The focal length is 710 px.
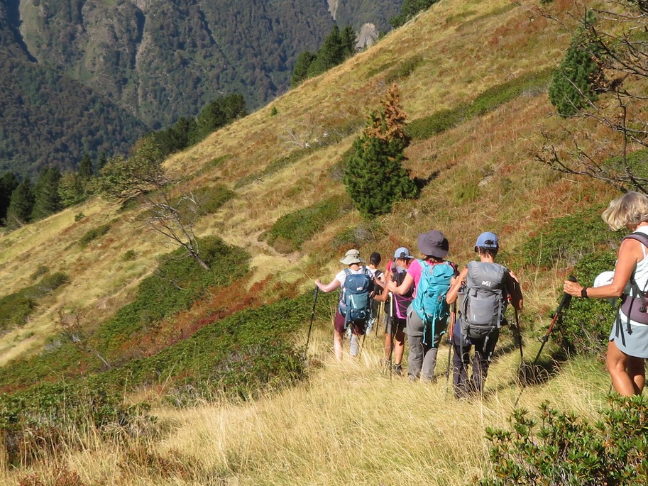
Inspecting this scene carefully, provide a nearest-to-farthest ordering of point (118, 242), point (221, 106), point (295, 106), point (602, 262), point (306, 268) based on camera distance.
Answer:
point (602, 262)
point (306, 268)
point (118, 242)
point (295, 106)
point (221, 106)

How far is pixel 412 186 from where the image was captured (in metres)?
25.6

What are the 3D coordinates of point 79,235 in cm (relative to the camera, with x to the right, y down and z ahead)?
(-1470, -73, 4433)

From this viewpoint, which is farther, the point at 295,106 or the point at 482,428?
the point at 295,106

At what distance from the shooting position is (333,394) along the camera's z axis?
8360 mm

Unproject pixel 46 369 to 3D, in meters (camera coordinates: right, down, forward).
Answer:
(-10.44, 4.57, 28.61)

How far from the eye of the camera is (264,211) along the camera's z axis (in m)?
33.4

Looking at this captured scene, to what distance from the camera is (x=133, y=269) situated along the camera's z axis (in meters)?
35.4

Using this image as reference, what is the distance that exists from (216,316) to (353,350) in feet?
46.9

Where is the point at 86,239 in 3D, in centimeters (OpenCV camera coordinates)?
(-1375, -50, 4284)

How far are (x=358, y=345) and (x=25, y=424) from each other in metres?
4.90

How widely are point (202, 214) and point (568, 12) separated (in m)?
20.1

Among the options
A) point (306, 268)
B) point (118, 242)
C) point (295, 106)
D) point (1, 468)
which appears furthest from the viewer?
point (295, 106)

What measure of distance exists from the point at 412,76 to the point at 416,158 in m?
13.2

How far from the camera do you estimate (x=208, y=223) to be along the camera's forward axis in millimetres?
35037

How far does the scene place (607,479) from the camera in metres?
3.31

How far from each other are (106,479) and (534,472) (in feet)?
11.9

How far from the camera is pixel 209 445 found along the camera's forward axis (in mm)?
6848

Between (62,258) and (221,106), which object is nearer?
(62,258)

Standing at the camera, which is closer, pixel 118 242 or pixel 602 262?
pixel 602 262

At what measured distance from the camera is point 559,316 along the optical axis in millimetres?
7119

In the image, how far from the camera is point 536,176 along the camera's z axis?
70.4ft

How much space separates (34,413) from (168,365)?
9.65 m
